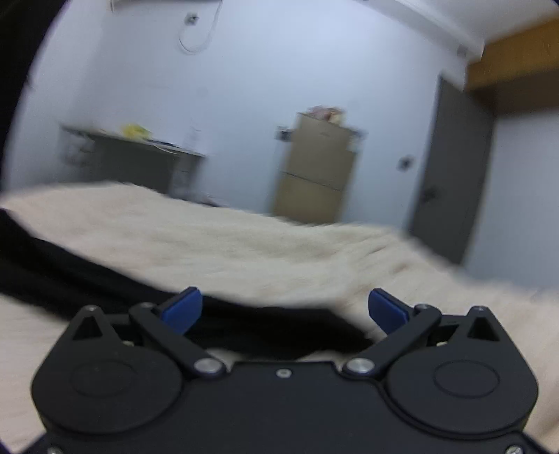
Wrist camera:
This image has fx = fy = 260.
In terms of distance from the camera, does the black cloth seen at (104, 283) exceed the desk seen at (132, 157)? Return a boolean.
false
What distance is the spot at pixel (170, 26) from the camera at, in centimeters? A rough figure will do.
133cm
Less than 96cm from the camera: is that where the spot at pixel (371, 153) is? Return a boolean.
false
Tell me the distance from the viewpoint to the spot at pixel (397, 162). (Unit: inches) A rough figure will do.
73in
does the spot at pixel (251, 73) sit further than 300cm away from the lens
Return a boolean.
false
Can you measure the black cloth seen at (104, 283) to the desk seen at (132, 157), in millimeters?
1807mm
